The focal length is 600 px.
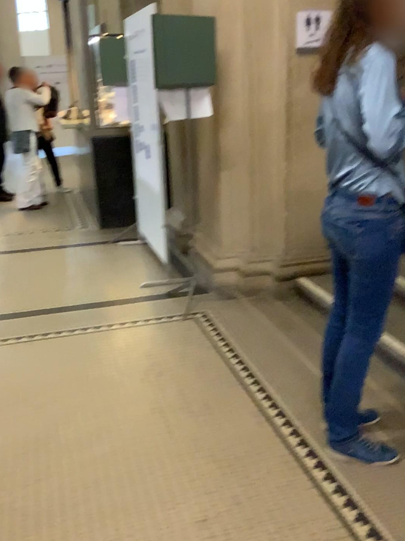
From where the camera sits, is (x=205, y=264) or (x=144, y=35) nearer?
(x=144, y=35)

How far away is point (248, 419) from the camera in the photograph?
9.01 feet

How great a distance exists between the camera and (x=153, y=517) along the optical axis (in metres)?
2.13

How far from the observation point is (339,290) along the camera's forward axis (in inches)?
92.1

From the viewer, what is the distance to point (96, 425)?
2.73m

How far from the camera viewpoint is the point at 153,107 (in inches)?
157

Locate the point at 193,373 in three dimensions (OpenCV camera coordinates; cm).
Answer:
(-5, 55, 320)

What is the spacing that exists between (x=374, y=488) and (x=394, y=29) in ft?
5.45

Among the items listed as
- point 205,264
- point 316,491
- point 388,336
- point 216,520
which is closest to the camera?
point 216,520

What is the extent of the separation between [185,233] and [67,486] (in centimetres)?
268

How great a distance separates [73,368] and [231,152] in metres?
1.87

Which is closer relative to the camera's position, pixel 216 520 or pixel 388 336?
pixel 216 520

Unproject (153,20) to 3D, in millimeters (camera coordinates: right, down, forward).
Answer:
(-292, -1488, 3639)

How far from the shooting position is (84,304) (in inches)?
165

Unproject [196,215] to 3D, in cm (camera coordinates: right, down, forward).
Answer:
(-5, -43, 474)

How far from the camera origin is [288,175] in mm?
3997

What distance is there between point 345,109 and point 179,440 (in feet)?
4.94

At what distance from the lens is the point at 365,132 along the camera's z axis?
78.4 inches

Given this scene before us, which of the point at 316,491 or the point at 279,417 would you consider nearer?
the point at 316,491

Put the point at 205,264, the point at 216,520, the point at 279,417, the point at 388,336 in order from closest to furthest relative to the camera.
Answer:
the point at 216,520
the point at 279,417
the point at 388,336
the point at 205,264

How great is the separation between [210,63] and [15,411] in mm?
2415

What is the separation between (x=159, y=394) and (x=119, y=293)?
1.51 m

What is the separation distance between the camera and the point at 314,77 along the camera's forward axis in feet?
7.12
